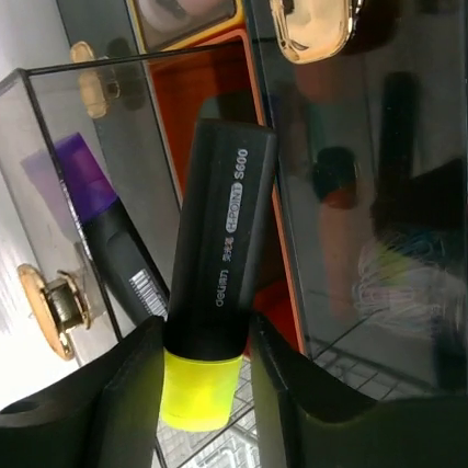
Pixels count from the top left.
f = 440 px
In the camera image, which way does the gripper travel when it goes straight from the small brass knob at [58, 301] over to the highlighter at [226, 207]: left or right? Right
False or true: from the camera, it is false that the small brass knob at [58, 301] is right of the highlighter at [226, 207]? True
